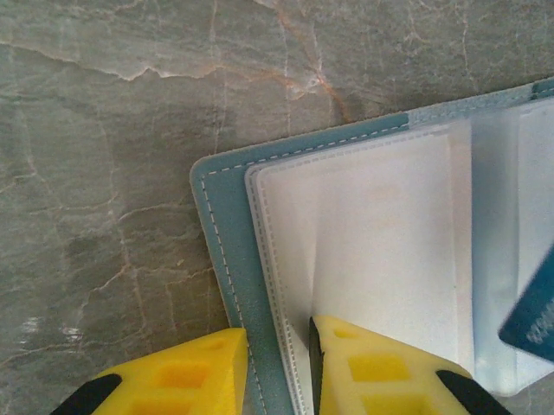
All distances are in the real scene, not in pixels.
- point (293, 115) ↔ point (246, 33) distance: 23 mm.
- point (183, 56) / point (314, 111) distance: 36 mm.
- point (81, 230) distance to camera: 81 mm.
